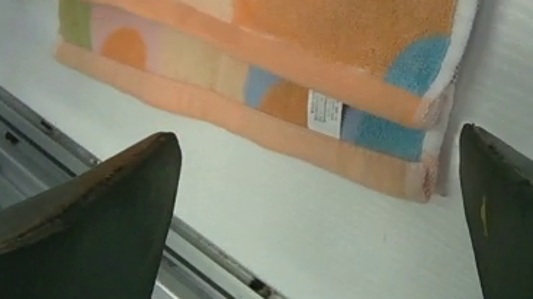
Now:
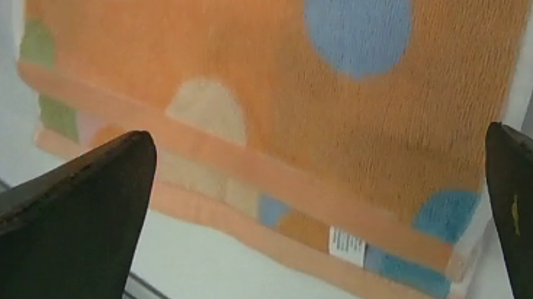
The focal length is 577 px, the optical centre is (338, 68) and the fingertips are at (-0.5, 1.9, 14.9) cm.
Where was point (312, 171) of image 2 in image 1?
[293, 37]
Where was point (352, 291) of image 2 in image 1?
[329, 167]
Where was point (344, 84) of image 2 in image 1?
out of view
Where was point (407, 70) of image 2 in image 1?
out of view
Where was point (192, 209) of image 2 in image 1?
[185, 102]
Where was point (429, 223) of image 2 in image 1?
[400, 76]
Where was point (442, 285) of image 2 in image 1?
[414, 145]
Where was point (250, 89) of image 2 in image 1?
out of view
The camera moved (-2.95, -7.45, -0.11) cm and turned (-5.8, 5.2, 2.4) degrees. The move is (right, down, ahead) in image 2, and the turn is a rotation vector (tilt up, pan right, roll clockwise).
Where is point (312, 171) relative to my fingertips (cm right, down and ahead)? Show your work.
Same point in image 1: (293, 37)
Lens distortion: small
With the camera's turn undone = (293, 37) rotated by (5.8, -5.2, -2.4) degrees = (236, -20)
Disparity in y = -20 - 171 = -191 px
Pixels from centre = -20 - 68 = -88 px
Depth = (focal length · move down - pixels from centre · move ahead) / disparity = (577 · (-7.45) - (-88) · (-0.11)) / (-191) = (-4298.65 - 9.68) / (-191) = -4308.33 / (-191) = 22.6 cm
Right of the camera = (x - centre x) · depth / focal length = (312 - 338) · 22.6 / 577 = -1.0 cm
Down from the camera = (y - centre y) · depth / focal length = (171 - 68) · 22.6 / 577 = 4.0 cm
From the fingertips = (right, down, depth) - fingertips = (-1.0, 4.0, 22.6) - (-0.5, 1.9, 14.9) = (-0.5, 2.1, 7.7) cm
Between the fingers? no
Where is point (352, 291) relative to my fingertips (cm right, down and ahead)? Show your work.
Same point in image 1: (329, 167)
Lens distortion: small
With the camera's turn undone = (329, 167) rotated by (5.8, -5.2, -2.4) degrees = (280, 109)
Disparity in y = 109 - 291 = -182 px
Pixels from centre = 109 - 68 = 41 px
Depth = (focal length · move down - pixels from centre · move ahead) / disparity = (577 · (-7.45) - 41 · (-0.11)) / (-182) = (-4298.65 - (-4.51)) / (-182) = -4294.14 / (-182) = 23.6 cm
Right of the camera = (x - centre x) · depth / focal length = (352 - 338) · 23.6 / 577 = 0.6 cm
Down from the camera = (y - centre y) · depth / focal length = (291 - 68) · 23.6 / 577 = 9.1 cm
From the fingertips = (right, down, depth) - fingertips = (0.6, 9.1, 23.6) - (-0.5, 1.9, 14.9) = (1.1, 7.2, 8.7) cm
Between the fingers? no
